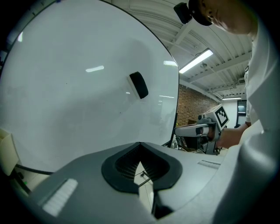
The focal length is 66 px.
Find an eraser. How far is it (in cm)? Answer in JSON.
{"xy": [138, 85], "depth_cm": 26.5}
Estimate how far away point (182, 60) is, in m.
1.647
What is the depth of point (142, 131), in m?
0.348
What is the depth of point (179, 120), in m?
2.587
